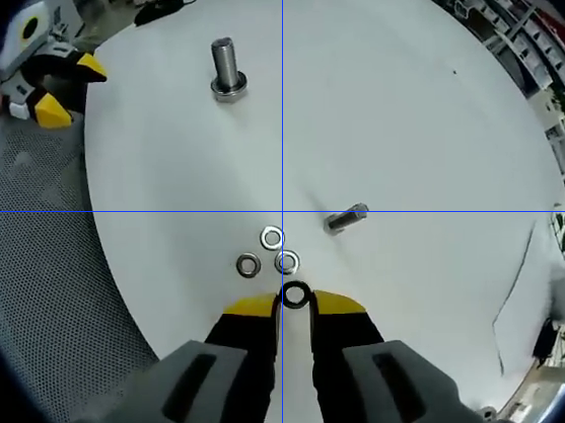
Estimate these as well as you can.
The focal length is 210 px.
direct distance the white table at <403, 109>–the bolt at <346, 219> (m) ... 0.178
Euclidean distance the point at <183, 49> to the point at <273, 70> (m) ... 0.148
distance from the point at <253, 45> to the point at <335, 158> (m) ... 0.192
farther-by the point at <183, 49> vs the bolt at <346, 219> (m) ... 0.081
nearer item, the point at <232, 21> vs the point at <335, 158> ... point at <335, 158>
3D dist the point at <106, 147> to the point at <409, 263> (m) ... 0.344
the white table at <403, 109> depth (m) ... 0.205
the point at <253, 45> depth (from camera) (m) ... 0.216
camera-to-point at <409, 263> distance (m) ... 0.169
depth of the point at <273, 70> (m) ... 0.206
